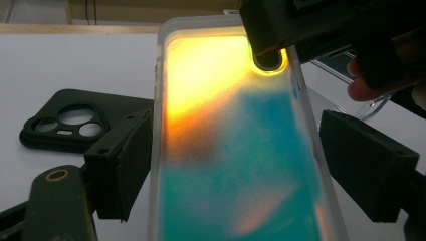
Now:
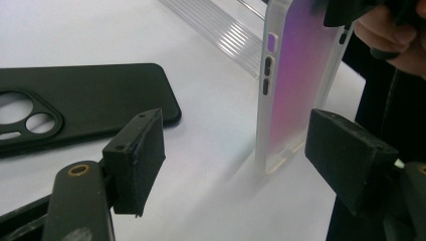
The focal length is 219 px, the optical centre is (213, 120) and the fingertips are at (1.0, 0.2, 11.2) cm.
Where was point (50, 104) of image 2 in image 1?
[106, 119]
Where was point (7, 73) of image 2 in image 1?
[92, 94]
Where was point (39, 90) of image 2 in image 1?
[104, 108]
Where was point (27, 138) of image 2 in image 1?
[73, 136]
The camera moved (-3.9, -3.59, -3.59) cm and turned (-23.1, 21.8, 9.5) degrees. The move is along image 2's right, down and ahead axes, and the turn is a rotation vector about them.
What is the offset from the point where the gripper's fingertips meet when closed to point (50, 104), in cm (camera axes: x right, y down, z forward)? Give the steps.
Same point in image 1: (106, 119)
Lens distortion: small
Corrected for the turn = (106, 119) rotated by (23.1, -21.8, -9.5) degrees = (-54, 43)
Shift in x = -54 - 50 = -104 px
Pixels from centre = -54 - 213 = -267 px
Depth = (focal length * move right - pixels from centre * move ahead) / shift = (219 * (-3.9) - (-267) * (-3.59)) / (-104) = (-854.1 - 958.53) / (-104) = -1812.63 / (-104) = 17.4 cm
Right of the camera ~ -13.1 cm
Down from the camera ~ -1.3 cm
From the fingertips = (right, down, depth) - fingertips = (-13.1, -1.3, 17.4) - (1.0, 0.2, 11.2) = (-14.1, -1.5, 6.2) cm
If I closed now, would that point be between the fingertips? no
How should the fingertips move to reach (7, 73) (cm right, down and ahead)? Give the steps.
Same point in image 1: (92, 94)
Lens distortion: small
Corrected for the turn = (92, 94) rotated by (23.1, -21.8, -9.5) degrees = (-107, 4)
Shift in x = -107 - 7 = -114 px
Pixels from centre = -107 - 213 = -320 px
Depth = (focal length * move right - pixels from centre * move ahead) / shift = (219 * (-3.9) - (-320) * (-3.59)) / (-114) = (-854.1 - 1148.8) / (-114) = -2002.9 / (-114) = 17.6 cm
Right of the camera = (x - centre x) * depth / focal length = (7 - 213) * 17.6 / 219 = -16.6 cm
Down from the camera = (y - centre y) * depth / focal length = (73 - 120) * 17.6 / 219 = -3.8 cm
From the fingertips = (right, down, depth) - fingertips = (-16.6, -3.8, 17.6) - (1.0, 0.2, 11.2) = (-17.6, -4.0, 6.4) cm
If I closed now, would that point be between the fingertips? no
